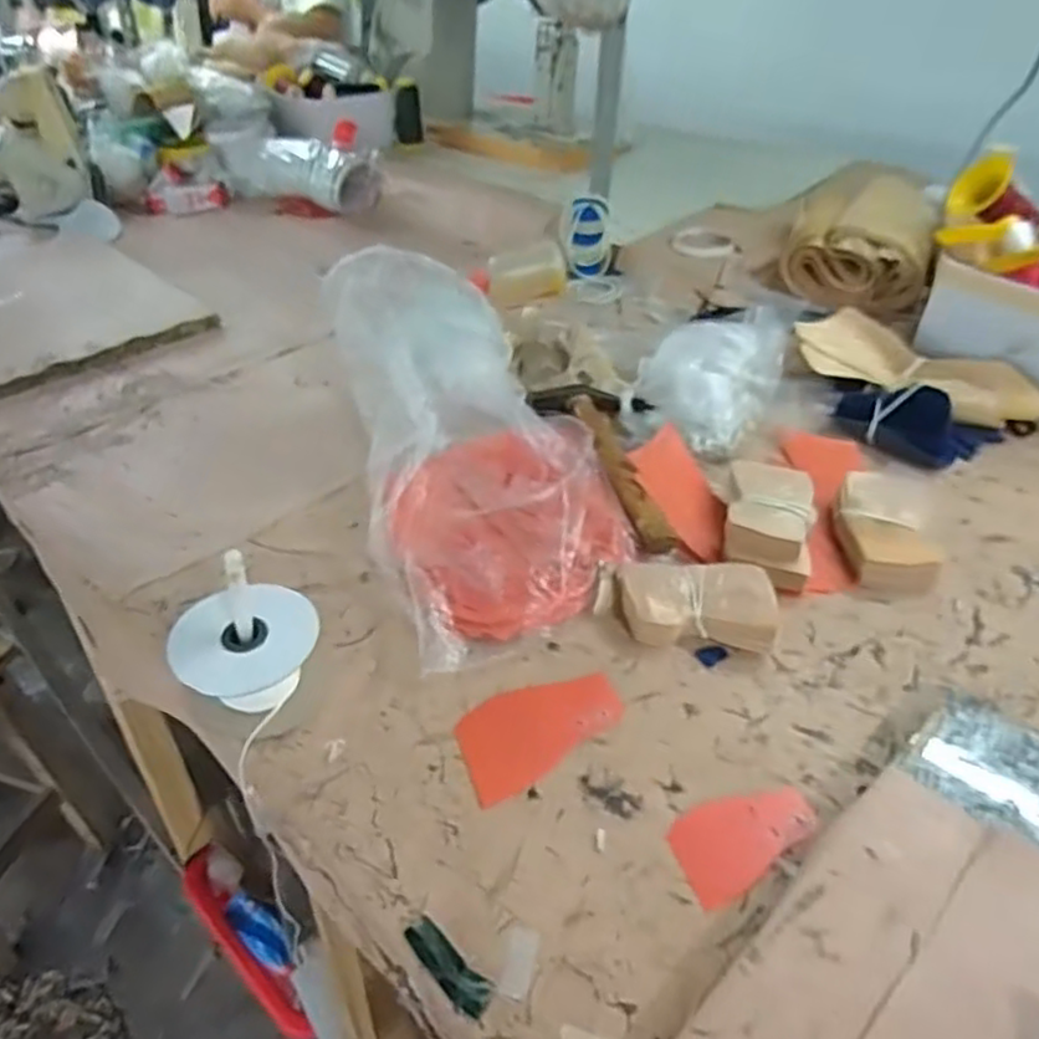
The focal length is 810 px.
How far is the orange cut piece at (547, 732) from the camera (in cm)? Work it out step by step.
Edge pixels: (463, 762), (620, 697)
True span ≈ 11.0 cm
Span in pixels = √((620 − 463)² + (762 − 697)²) = 170 px
Depth = focal length × true span ÷ span in pixels = 810 × 11.0 ÷ 170 = 52.4 cm
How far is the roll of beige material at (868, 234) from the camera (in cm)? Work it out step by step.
Edge pixels: (781, 246), (934, 246)
True span ≈ 18.3 cm
Span in pixels = 934 − 781 = 153 px
Depth = focal length × true span ÷ span in pixels = 810 × 18.3 ÷ 153 = 96.9 cm
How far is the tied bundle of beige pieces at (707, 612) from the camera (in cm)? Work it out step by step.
Edge pixels: (617, 603), (778, 605)
True span ≈ 11.6 cm
Span in pixels = √((778 − 617)² + (605 − 603)²) = 161 px
Depth = focal length × true span ÷ span in pixels = 810 × 11.6 ÷ 161 = 58.4 cm
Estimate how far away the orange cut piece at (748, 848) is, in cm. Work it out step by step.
Edge pixels: (682, 871), (808, 802)
True span ≈ 8.1 cm
Span in pixels = √((808 − 682)² + (871 − 802)²) = 144 px
Depth = focal length × true span ÷ span in pixels = 810 × 8.1 ÷ 144 = 45.6 cm
